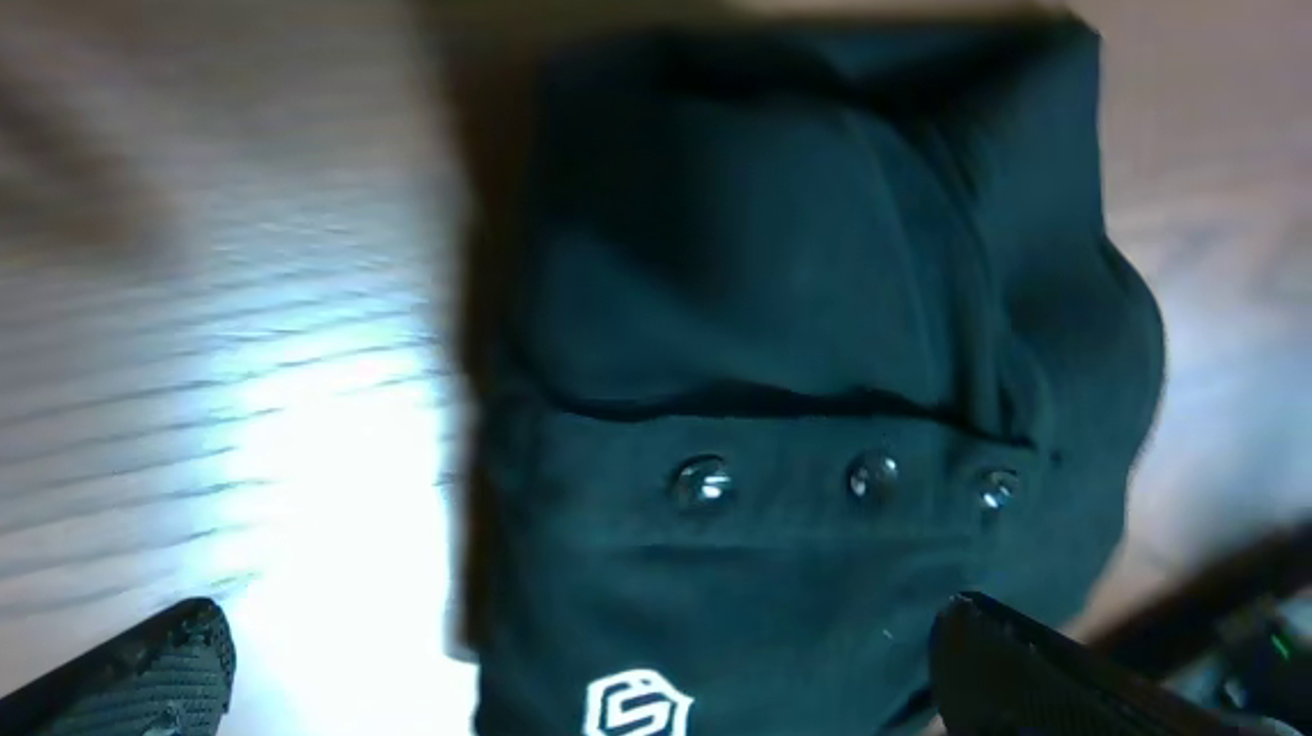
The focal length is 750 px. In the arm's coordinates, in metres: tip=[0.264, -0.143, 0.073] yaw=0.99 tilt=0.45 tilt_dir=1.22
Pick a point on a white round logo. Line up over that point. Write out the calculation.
White round logo: at (636, 714)
Where the gripper would land: (417, 397)
Offset right in the image ≈ 0.028 m
Offset up in the image ≈ -0.054 m
Image right, in the arm's axes = (cos(yaw), sin(yaw)) = (cos(0.99), sin(0.99)) = (0.549, 0.836)
Image up, in the arm's axes = (-sin(yaw), cos(yaw)) = (-0.836, 0.549)
Move = offset right · image right + offset up · image up = 0.028 · (0.549, 0.836) + (-0.054) · (-0.836, 0.549) = (0.061, -0.006) m
New position = tip + move = (0.264, -0.143) + (0.061, -0.006) = (0.325, -0.149) m
Distance to move = √(0.061² + (-0.006)²) = 0.061 m
Lined up before moving (within 0.02 m)? 0.061 ≥ 0.02, so no
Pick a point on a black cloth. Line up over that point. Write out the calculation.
Black cloth: at (836, 315)
Where the gripper would land: (417, 397)
Offset right in the image ≈ 0.071 m
Offset up in the image ≈ 0.024 m
Image right, in the arm's axes = (cos(yaw), sin(yaw)) = (cos(0.99), sin(0.99)) = (0.549, 0.836)
Image up, in the arm's axes = (-sin(yaw), cos(yaw)) = (-0.836, 0.549)
Move = offset right · image right + offset up · image up = 0.071 · (0.549, 0.836) + 0.024 · (-0.836, 0.549) = (0.019, 0.073) m
New position = tip + move = (0.264, -0.143) + (0.019, 0.073) = (0.283, -0.070) m
Distance to move = √(0.019² + 0.073²) = 0.075 m
Lined up before moving (within 0.02 m)? 0.075 ≥ 0.02, so no
